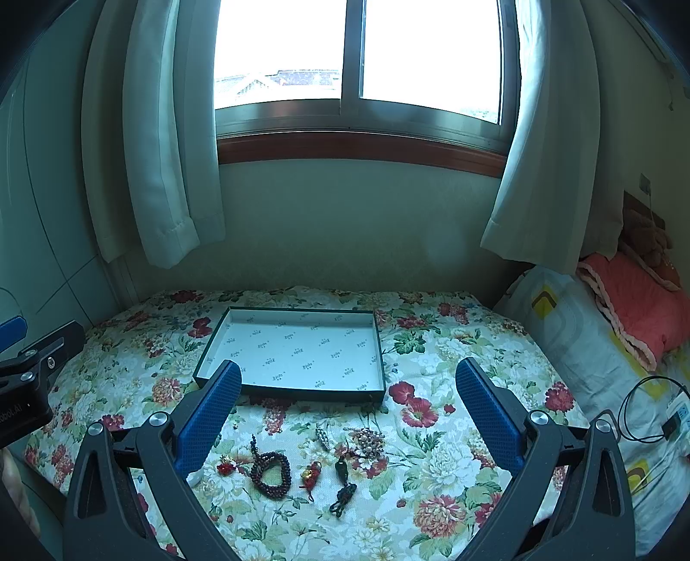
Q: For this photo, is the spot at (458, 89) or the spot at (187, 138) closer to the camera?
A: the spot at (187, 138)
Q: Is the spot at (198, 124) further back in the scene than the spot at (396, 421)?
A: yes
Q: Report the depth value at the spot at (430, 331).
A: about 56.9 cm
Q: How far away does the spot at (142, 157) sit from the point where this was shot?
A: about 36.3 cm
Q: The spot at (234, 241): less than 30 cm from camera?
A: no
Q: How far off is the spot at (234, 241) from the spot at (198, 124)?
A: about 34.7 cm
